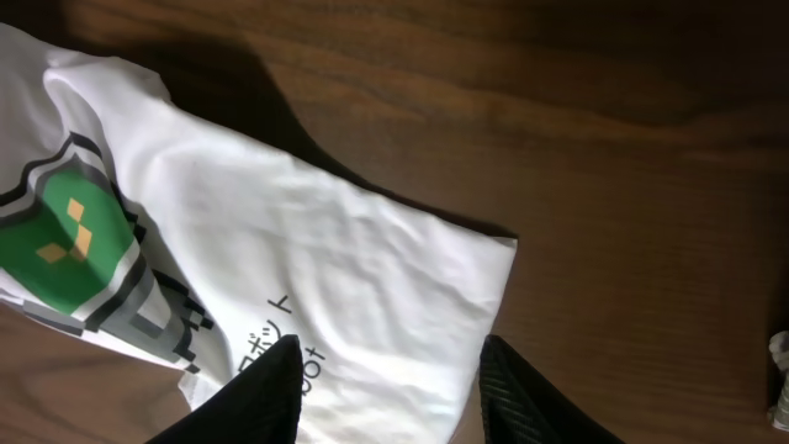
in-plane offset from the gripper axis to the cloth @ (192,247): Left by 0.116 metres; down by 0.040 metres.
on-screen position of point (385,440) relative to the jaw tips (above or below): Below.
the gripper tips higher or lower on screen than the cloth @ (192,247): Lower.
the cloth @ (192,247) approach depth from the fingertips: 0.132 metres.
